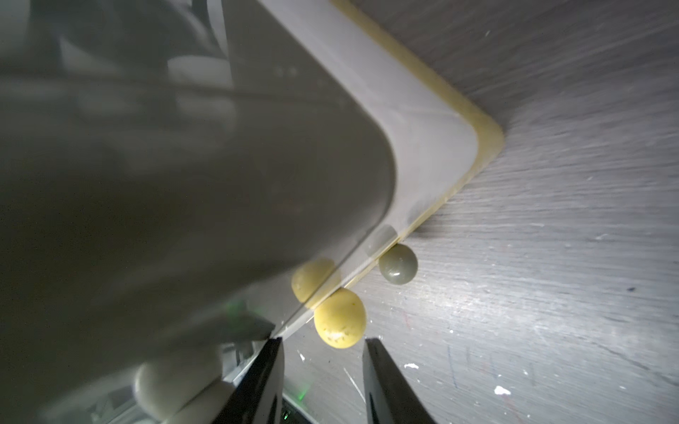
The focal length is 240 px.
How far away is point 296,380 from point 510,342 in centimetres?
36.3

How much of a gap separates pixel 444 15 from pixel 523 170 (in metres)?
0.105

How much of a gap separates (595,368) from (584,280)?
0.054m

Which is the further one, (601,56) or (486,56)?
(486,56)

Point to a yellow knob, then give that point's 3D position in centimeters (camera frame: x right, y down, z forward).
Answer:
(339, 317), at (0.6, 5.0, 12.2)

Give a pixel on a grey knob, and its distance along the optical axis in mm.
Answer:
(398, 264), 171 mm

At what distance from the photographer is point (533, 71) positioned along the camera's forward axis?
13.2cm

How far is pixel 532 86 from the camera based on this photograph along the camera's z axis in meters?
0.134

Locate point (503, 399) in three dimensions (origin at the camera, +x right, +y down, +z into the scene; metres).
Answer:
(0.138, 0.136, 0.186)

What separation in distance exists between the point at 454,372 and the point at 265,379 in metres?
0.205

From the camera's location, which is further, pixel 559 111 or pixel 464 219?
pixel 464 219

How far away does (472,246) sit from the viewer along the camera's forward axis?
0.175 metres

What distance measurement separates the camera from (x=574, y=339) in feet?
0.486

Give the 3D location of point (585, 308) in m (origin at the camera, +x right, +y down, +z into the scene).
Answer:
(0.153, 0.053, 0.141)

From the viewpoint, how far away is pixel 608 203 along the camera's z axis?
0.125 metres

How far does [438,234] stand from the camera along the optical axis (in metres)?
0.190

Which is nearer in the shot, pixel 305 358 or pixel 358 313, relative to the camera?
pixel 358 313

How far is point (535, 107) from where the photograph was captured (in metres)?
0.135

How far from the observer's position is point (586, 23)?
11.6cm
